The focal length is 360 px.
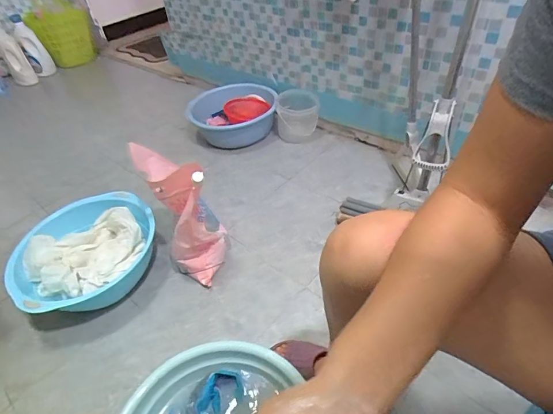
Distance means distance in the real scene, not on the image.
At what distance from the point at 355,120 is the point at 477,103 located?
419mm

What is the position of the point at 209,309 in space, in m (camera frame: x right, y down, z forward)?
(-0.161, 0.249, 0.868)

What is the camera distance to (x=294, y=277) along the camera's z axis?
0.924 meters

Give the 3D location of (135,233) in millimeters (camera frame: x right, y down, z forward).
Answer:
(-375, 70, 955)

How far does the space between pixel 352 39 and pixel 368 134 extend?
32.8 centimetres

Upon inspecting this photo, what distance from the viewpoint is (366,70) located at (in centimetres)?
115.4

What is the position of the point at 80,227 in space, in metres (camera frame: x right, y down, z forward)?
(-0.570, 0.061, 1.044)

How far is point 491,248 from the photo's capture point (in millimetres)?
299

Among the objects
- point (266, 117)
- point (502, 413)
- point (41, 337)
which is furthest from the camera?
point (266, 117)

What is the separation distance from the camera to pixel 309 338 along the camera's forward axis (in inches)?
31.30

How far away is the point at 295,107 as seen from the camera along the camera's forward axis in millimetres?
1359

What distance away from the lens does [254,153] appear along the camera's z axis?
1.369m

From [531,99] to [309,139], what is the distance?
1141 mm

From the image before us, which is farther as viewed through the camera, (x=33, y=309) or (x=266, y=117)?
(x=266, y=117)

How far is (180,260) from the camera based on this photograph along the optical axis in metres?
0.899

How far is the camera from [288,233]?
3.399 ft

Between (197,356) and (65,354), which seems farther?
(65,354)

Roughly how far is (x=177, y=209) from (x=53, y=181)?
80.7 centimetres

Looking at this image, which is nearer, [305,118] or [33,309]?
[33,309]

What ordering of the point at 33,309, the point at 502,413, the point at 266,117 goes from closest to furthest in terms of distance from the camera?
the point at 502,413
the point at 33,309
the point at 266,117

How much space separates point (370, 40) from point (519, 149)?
0.953 metres

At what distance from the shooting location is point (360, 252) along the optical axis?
1.205 ft

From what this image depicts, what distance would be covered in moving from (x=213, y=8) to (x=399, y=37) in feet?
2.901
